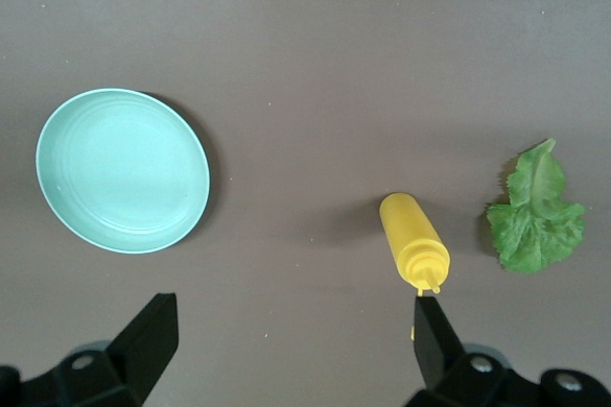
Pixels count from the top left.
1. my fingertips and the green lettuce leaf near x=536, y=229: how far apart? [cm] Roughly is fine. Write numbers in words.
Forty-two centimetres.
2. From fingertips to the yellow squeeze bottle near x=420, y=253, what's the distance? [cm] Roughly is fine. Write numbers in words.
Twenty-one centimetres.
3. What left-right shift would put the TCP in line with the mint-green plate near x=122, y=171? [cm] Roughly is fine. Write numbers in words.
Left twenty-three centimetres.
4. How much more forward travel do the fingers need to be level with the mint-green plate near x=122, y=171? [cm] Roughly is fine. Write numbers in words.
Thirty-two centimetres.
